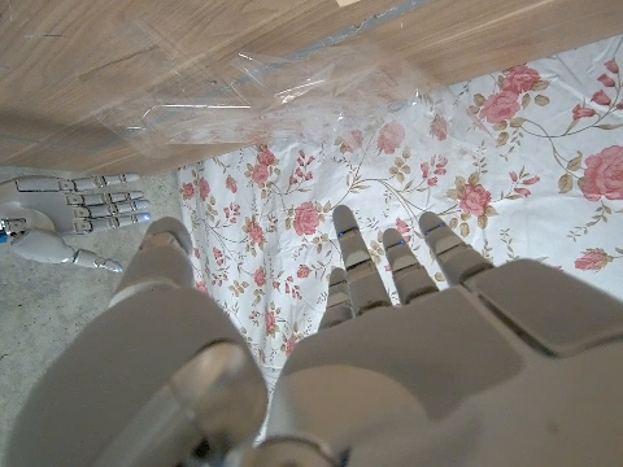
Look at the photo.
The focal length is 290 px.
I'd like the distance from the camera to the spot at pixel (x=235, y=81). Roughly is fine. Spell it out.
forty-four centimetres
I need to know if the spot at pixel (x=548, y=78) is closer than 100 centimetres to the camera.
yes
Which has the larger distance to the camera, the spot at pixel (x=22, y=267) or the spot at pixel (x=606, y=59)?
the spot at pixel (x=22, y=267)
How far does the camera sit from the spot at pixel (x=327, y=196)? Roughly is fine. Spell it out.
seventy-one centimetres
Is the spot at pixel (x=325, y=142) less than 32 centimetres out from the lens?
no
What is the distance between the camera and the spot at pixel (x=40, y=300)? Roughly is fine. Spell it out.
seventy-eight centimetres
